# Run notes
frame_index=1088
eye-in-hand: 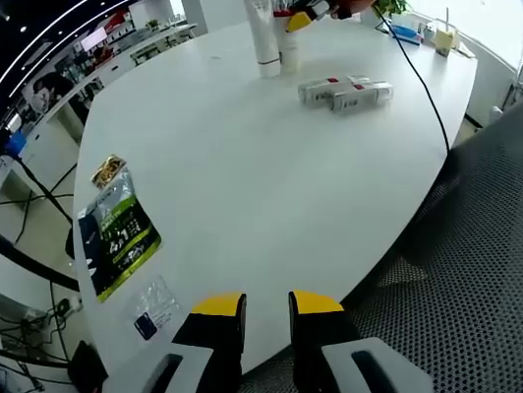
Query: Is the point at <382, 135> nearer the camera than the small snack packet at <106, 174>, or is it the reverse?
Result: the point at <382, 135>
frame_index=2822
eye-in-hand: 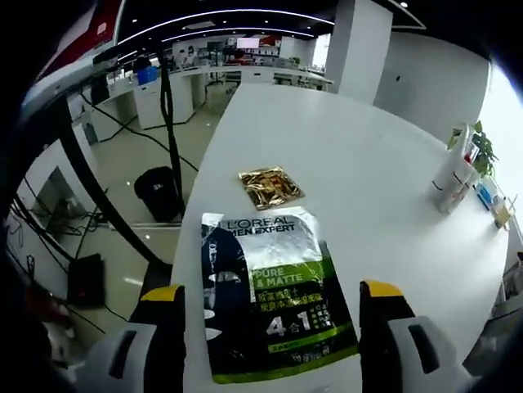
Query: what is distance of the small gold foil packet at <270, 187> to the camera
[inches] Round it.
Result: 8 inches
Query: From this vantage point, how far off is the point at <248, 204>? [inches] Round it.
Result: 7 inches
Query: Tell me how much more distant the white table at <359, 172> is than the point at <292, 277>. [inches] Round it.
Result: 5 inches
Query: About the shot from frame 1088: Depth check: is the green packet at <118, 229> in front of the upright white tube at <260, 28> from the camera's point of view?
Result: yes
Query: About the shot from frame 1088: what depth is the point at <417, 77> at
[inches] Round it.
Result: 13 inches
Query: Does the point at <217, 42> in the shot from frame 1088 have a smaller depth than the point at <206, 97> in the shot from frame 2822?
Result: yes
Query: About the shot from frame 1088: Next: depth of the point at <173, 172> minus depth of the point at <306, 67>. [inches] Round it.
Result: -5 inches
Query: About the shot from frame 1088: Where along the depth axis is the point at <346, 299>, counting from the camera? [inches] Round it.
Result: 5 inches
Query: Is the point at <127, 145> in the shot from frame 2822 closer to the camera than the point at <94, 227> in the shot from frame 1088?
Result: no
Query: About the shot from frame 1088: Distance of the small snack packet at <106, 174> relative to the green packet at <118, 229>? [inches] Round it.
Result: 5 inches
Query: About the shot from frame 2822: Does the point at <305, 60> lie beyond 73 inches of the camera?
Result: yes
